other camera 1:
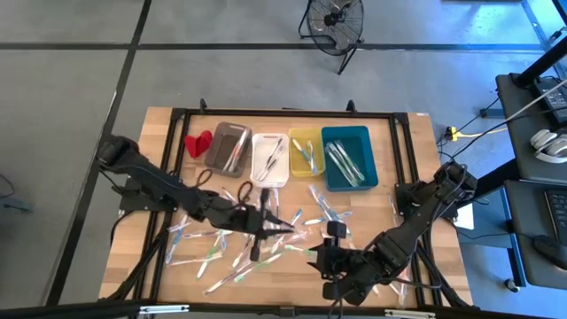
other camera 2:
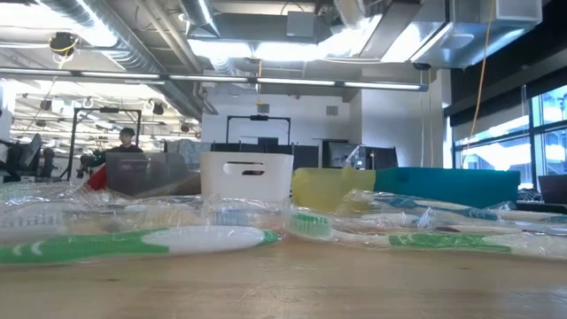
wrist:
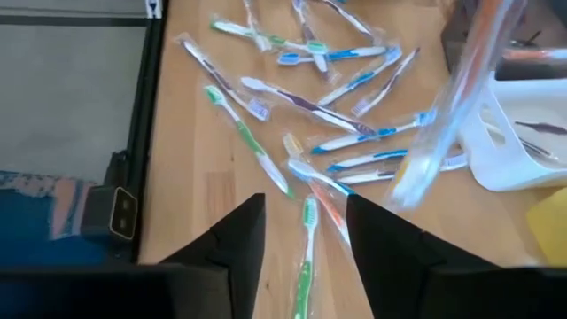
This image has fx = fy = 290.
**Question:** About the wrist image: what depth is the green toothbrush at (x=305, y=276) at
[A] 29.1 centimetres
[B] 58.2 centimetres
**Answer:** [A]

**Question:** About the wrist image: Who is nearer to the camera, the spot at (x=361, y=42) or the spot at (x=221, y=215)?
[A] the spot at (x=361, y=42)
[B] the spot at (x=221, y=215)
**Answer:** [B]

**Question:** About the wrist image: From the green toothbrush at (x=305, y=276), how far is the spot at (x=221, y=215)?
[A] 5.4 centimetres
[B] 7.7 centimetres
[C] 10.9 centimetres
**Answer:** [C]

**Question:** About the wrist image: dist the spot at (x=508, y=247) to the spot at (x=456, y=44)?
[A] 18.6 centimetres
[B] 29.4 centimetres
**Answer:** [B]

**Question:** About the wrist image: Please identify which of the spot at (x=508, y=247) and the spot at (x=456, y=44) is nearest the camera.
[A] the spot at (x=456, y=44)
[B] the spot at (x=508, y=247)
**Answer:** [B]

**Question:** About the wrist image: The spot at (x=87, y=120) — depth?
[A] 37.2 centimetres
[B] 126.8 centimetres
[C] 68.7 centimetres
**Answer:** [B]

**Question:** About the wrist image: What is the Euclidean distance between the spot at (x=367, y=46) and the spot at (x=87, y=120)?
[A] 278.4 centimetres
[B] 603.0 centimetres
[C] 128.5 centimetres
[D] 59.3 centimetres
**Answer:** [C]

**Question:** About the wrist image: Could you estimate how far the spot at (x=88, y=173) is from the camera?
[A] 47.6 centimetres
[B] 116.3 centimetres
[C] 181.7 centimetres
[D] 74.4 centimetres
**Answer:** [B]

